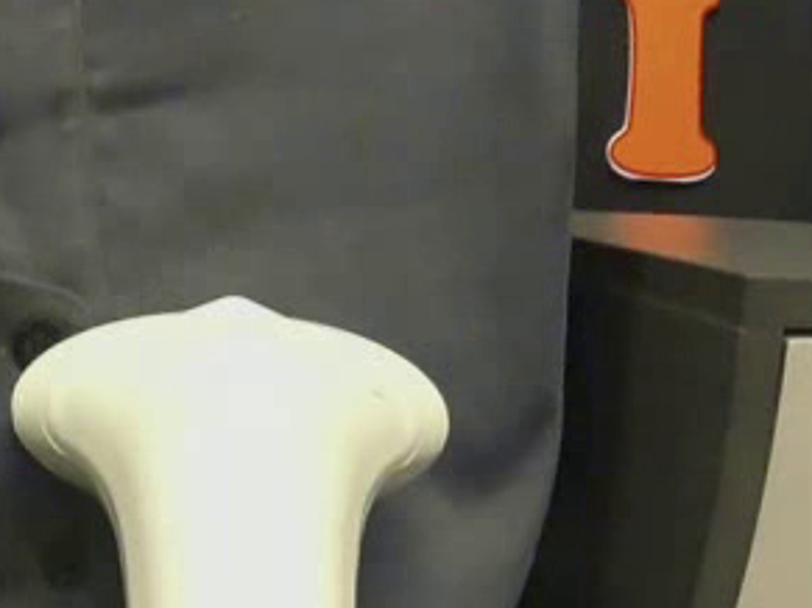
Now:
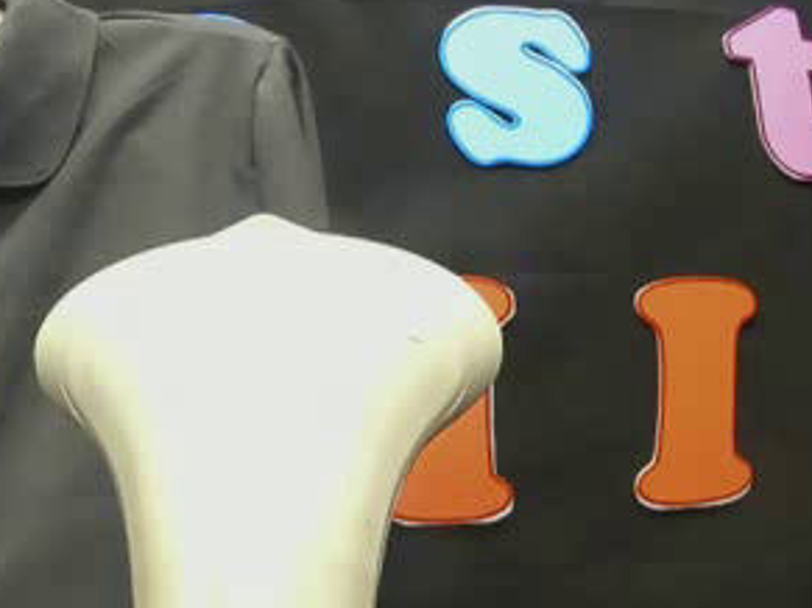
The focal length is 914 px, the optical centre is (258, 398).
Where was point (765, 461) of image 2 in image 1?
[728, 148]
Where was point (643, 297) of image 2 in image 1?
out of view
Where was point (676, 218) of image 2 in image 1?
out of view
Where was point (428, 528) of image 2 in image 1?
hidden
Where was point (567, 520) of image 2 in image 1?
hidden
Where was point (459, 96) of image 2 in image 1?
out of view
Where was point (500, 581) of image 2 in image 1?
hidden
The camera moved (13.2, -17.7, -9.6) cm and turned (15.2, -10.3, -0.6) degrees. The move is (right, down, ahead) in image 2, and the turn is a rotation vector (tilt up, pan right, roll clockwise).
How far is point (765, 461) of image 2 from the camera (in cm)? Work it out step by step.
In image 1: (728, 148)
Lens distortion: too large to triangulate
Depth ≈ 109.3 cm
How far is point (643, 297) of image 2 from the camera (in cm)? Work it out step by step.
In image 1: out of view, so can't triangulate
Depth ≈ 109.9 cm
